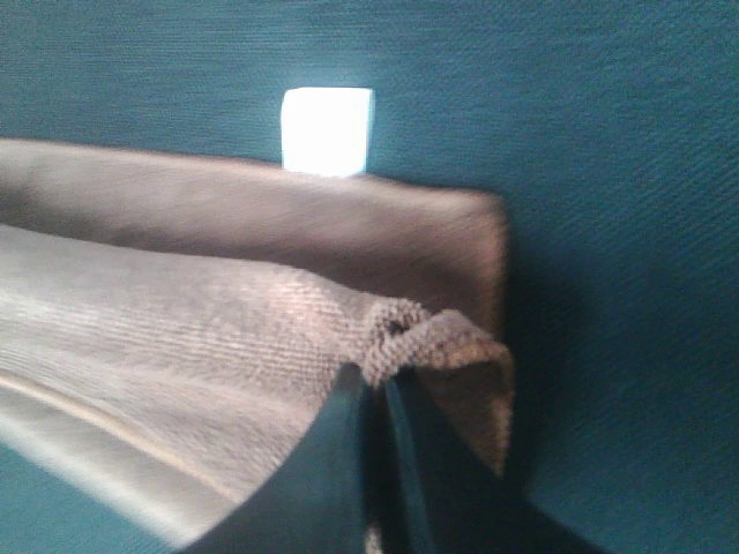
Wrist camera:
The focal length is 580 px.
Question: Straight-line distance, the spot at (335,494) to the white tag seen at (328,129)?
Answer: 9.7 cm

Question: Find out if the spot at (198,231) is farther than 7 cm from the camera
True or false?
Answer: True

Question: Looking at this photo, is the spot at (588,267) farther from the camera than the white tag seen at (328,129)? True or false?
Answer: False

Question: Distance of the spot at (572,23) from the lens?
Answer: 12.1 cm

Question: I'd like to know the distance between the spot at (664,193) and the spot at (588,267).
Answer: 2.0 cm

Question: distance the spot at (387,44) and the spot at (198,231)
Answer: 7.4 cm

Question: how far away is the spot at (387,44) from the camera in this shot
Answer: 13.9 cm

